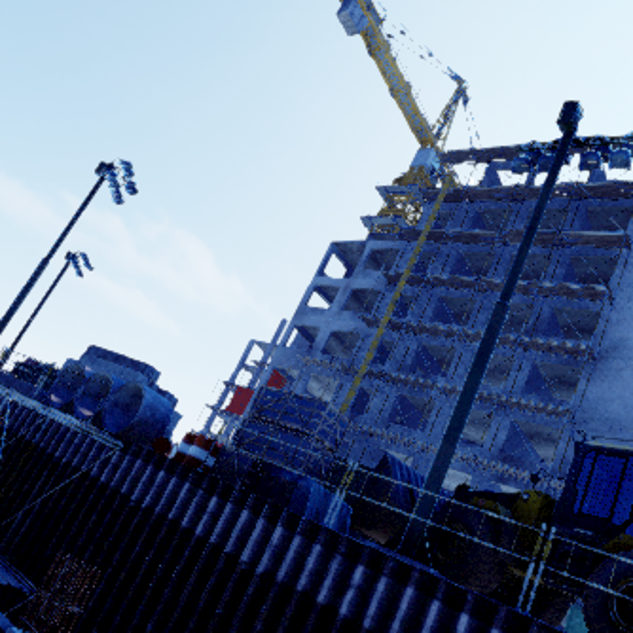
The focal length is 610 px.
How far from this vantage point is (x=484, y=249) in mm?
44600

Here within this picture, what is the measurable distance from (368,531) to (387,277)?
3240cm

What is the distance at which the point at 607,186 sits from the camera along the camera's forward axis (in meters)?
40.5

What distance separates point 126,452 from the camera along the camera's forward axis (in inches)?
622

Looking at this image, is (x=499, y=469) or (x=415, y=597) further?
(x=499, y=469)

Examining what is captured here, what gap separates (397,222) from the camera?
66.5 metres

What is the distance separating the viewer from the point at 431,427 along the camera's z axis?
1528 inches

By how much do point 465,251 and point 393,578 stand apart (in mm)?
37566

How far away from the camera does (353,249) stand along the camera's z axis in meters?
53.5

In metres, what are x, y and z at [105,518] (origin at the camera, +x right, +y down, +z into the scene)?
(-5.31, 5.08, 14.87)

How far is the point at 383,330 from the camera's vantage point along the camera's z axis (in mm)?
42323

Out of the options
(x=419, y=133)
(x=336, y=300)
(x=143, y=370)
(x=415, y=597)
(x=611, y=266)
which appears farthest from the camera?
(x=419, y=133)

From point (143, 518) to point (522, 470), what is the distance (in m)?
24.1

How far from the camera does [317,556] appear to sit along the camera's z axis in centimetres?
1121

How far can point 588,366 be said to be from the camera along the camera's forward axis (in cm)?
3581

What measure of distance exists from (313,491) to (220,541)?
2.40 metres

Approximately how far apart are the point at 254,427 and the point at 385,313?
94.0 feet

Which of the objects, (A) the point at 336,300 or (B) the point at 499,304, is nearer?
(B) the point at 499,304

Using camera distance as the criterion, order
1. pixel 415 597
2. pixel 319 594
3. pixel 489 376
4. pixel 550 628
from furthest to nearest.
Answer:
pixel 489 376
pixel 319 594
pixel 415 597
pixel 550 628

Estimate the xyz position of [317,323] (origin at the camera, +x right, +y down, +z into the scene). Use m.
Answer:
(0.02, 0.61, 49.29)

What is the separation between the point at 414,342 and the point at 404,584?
33.6 metres

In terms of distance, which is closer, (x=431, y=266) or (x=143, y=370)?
(x=143, y=370)

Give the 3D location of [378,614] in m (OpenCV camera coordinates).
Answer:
(1.02, 5.03, 10.10)
